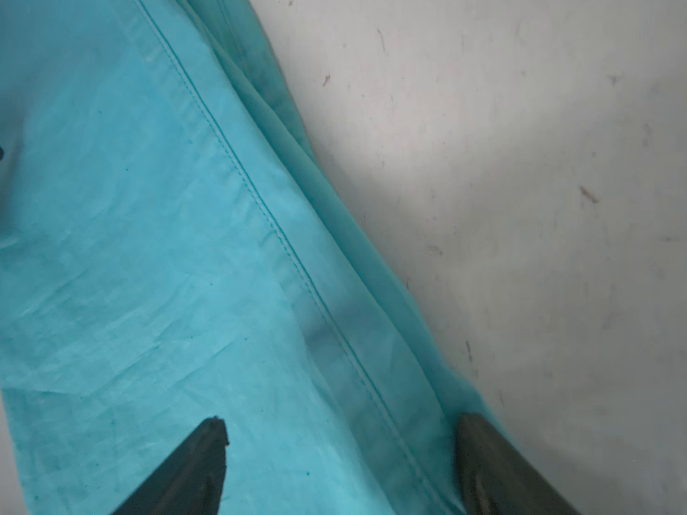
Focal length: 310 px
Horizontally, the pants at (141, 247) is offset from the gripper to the left.
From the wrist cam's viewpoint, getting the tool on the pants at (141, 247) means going up.
